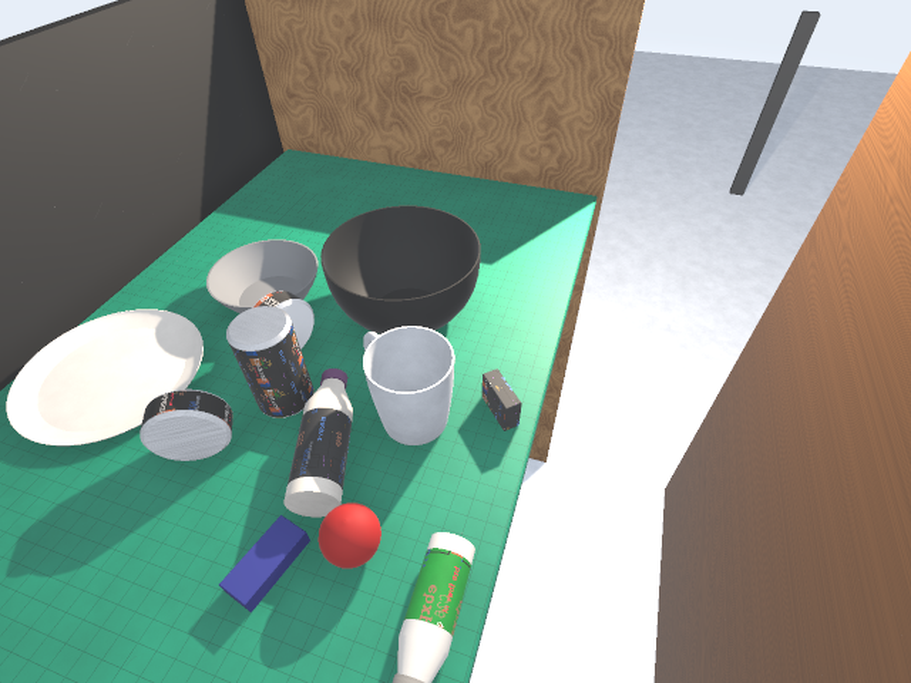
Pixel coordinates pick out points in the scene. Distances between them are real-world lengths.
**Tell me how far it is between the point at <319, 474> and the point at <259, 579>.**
10.1 cm.

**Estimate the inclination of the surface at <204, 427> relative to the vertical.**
0°.

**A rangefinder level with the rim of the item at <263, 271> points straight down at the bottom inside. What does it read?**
4.5 cm.

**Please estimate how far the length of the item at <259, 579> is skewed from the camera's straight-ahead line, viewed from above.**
32°.

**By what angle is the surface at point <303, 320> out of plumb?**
0°.

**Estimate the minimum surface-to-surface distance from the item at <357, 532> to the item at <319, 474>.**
0.7 cm.

